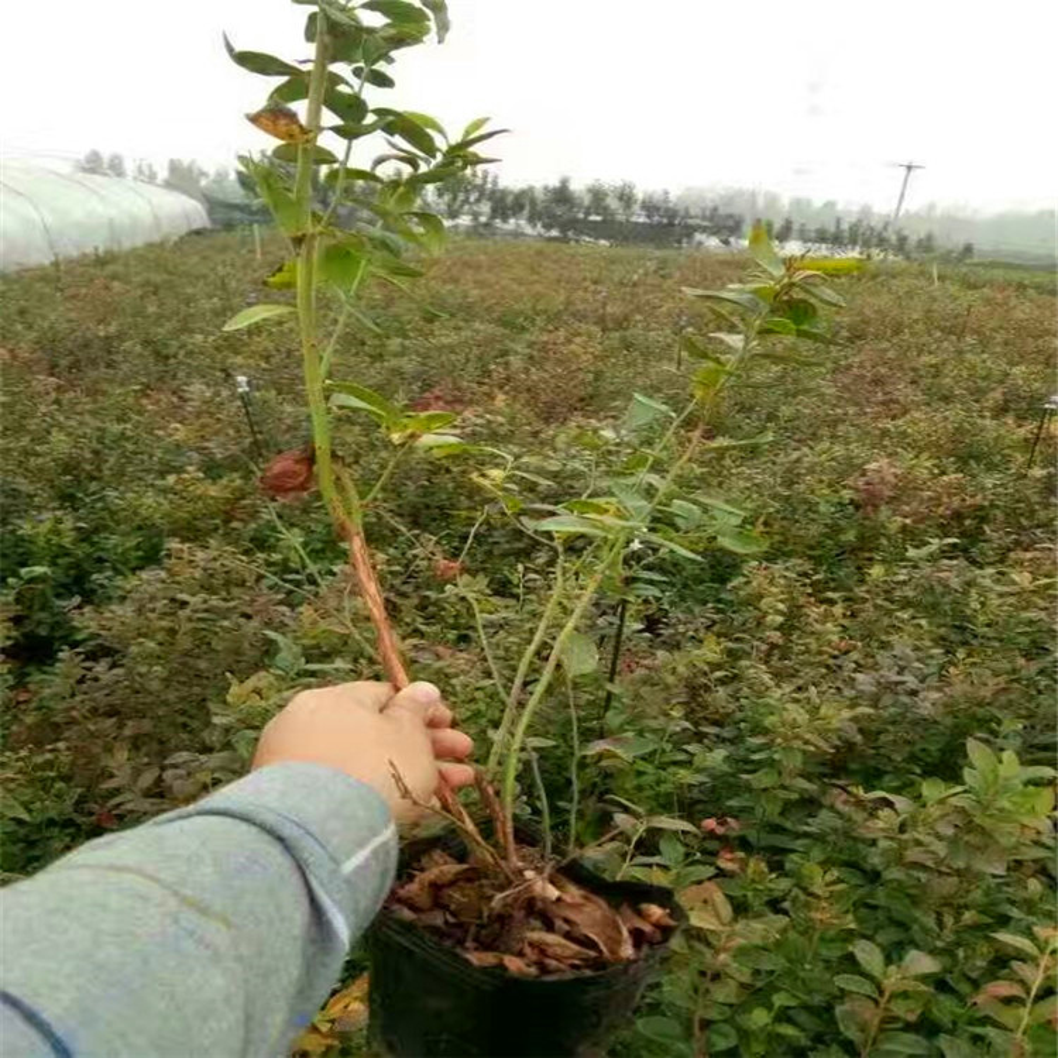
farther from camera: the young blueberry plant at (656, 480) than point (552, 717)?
no
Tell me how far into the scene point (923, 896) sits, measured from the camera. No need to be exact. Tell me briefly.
Approximately 97 cm.
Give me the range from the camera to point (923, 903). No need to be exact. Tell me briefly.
97 cm from the camera.
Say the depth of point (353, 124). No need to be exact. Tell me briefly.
It's roughly 86 cm from the lens.
